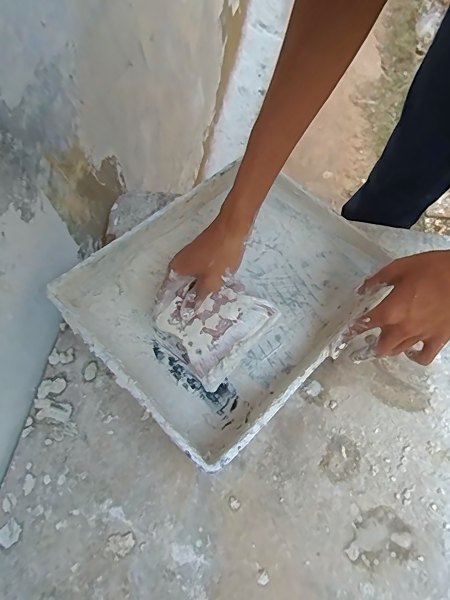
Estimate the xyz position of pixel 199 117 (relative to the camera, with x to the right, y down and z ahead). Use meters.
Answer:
(-0.073, -0.517, 1.060)

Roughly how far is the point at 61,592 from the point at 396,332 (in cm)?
42.6

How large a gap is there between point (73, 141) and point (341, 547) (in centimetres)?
57.8

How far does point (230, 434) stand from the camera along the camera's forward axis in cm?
43.6

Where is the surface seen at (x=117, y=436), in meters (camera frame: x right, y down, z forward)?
(-0.127, 0.161, 0.443)

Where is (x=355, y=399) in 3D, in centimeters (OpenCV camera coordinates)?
(16.0, 12.1, 45.6)

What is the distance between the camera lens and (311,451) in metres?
0.435

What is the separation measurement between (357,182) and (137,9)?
878mm

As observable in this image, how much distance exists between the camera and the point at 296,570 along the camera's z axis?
38.8 centimetres

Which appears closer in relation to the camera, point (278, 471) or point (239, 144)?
point (278, 471)

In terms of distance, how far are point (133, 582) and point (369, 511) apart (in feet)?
0.853

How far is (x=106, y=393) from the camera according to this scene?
46.3 centimetres

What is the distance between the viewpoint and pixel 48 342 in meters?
0.492

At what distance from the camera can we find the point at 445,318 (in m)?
0.338

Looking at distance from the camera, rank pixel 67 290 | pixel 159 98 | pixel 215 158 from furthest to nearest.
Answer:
pixel 215 158 → pixel 159 98 → pixel 67 290

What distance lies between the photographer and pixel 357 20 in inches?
12.66

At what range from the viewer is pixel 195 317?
43.4 centimetres

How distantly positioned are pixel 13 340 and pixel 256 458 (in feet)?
1.028

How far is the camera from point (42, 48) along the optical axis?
409 millimetres

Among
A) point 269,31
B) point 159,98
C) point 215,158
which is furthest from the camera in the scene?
point 269,31

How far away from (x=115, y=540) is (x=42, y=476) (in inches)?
4.33

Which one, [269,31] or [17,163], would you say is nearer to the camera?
[17,163]
